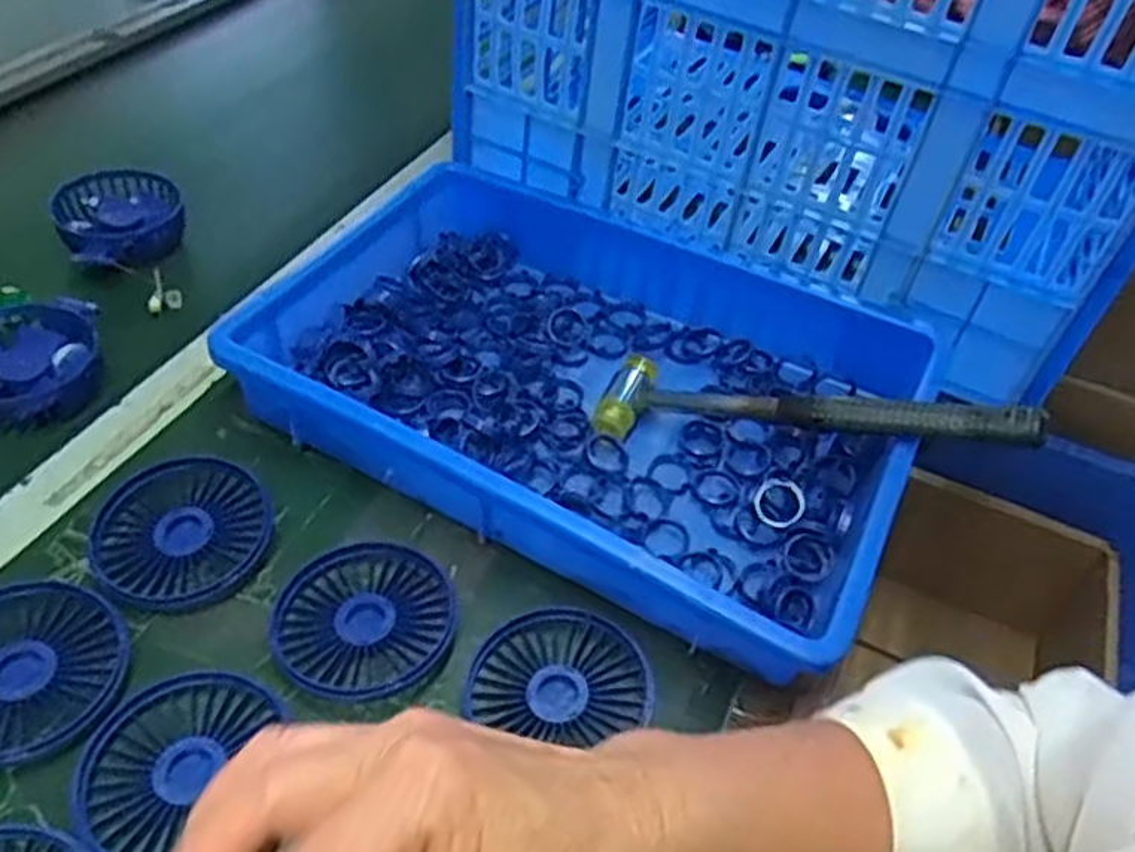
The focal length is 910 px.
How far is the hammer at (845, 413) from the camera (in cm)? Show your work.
Opposite edges: (595, 405), (1046, 413)
Actual size parallel to the image plane ≈ 24.9 cm
Size in pixels = √((1046 - 595)² + (413 - 405)²) = 451 px
Distance from the camera = focal length · actual size / size in pixels = 910 · 24.9 / 451 = 50.2 cm
